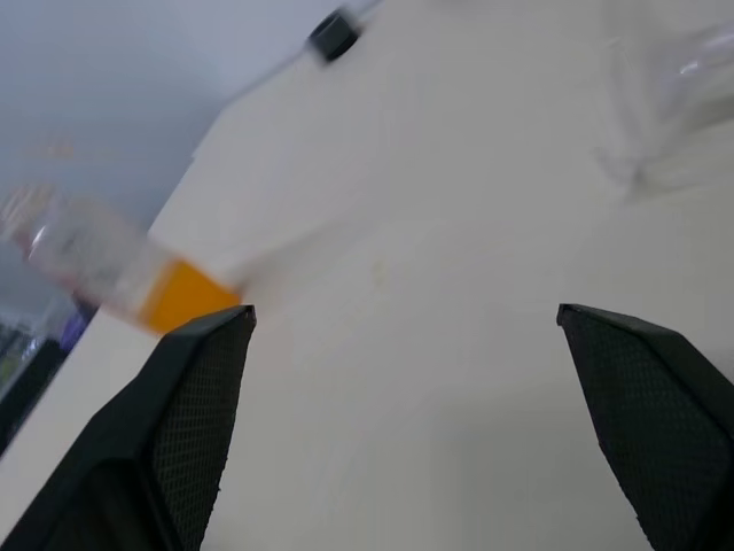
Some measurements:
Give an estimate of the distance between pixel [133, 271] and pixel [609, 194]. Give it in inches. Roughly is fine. 11 in
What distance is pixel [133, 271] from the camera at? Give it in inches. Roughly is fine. 11 in
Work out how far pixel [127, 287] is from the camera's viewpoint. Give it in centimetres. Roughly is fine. 29 cm
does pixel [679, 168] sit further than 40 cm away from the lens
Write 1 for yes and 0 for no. 0
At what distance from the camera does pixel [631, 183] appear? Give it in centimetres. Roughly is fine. 19 cm
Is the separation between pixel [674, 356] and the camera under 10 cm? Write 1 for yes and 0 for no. 1
